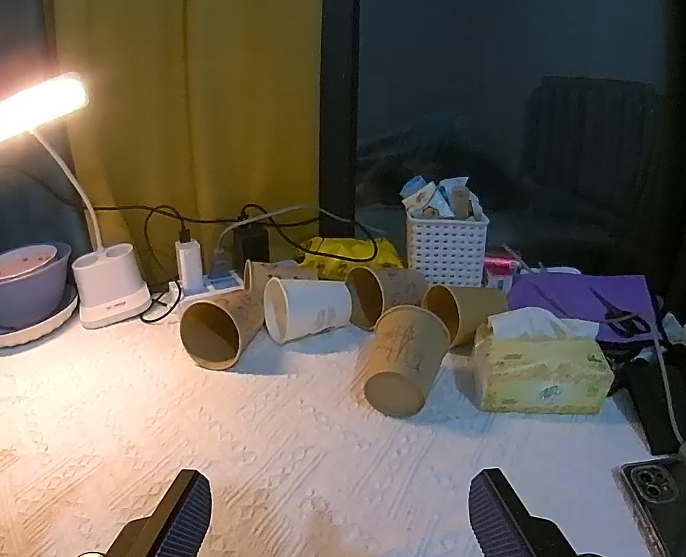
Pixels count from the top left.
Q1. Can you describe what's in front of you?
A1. Paper cups lie on their sides on a table with a pale patterned cloth, alongside a desk lamp, a pack of tissues, a woven-style basket and some cables, with a yellow curtain and a dark window behind.

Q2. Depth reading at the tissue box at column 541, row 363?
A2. Approximately 35.0 cm.

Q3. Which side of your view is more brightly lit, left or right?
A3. Left

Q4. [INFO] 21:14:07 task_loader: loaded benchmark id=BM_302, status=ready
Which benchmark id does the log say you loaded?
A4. BM_302

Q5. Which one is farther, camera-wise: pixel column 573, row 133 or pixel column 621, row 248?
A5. Pixel column 621, row 248.

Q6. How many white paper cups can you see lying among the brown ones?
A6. Just one

